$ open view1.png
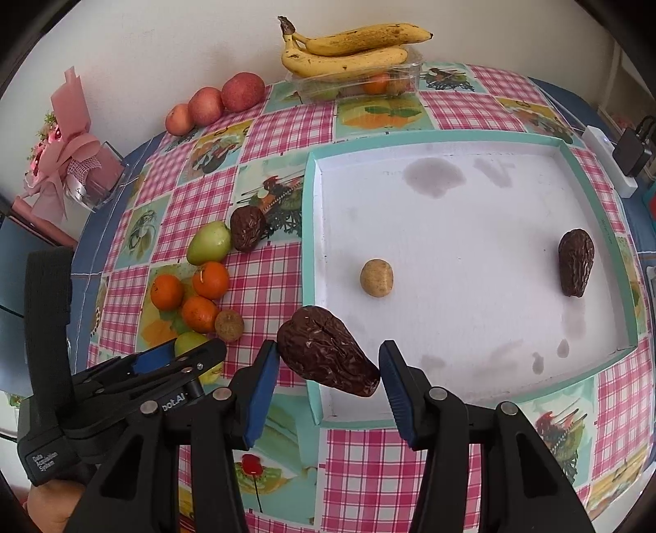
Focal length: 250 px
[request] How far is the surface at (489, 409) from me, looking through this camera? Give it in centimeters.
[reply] About 6.6cm
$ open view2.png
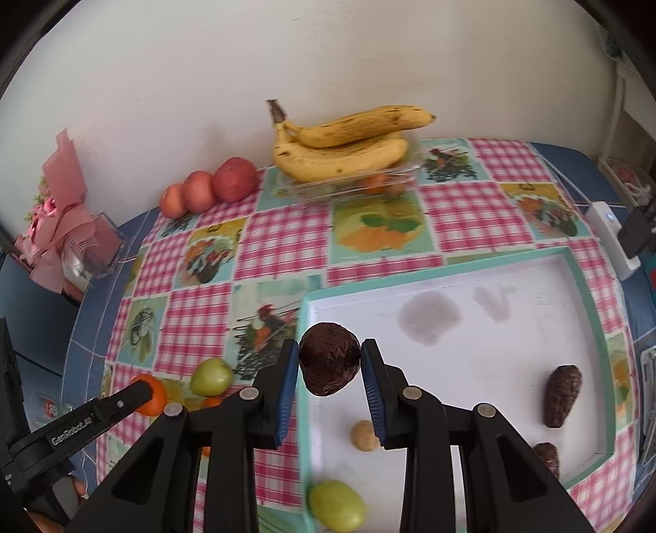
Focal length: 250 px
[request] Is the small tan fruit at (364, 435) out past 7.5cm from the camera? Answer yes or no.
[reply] Yes
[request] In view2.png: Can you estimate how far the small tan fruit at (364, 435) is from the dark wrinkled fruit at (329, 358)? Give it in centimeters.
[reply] About 9.7cm
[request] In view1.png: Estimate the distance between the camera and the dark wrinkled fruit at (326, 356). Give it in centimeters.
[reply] About 10.3cm
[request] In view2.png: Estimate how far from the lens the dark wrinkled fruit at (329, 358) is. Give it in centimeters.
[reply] About 11.4cm
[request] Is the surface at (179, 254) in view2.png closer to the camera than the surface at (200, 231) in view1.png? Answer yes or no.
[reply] No
